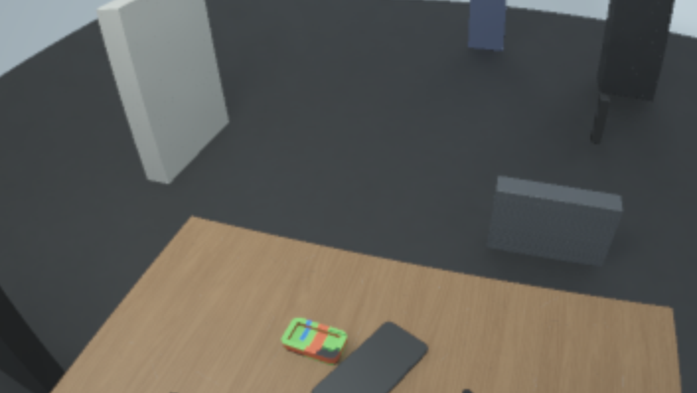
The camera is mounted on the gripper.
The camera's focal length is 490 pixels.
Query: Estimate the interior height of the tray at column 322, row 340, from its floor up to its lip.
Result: about 0.8cm
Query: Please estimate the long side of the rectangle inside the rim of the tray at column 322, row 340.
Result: about 6.0cm
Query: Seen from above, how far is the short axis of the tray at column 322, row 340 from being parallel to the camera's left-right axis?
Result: about 65°
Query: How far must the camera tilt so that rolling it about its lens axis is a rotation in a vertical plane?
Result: about 39°
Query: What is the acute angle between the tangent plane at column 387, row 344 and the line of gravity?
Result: about 90°
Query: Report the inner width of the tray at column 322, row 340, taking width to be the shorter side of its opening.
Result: about 3.0cm
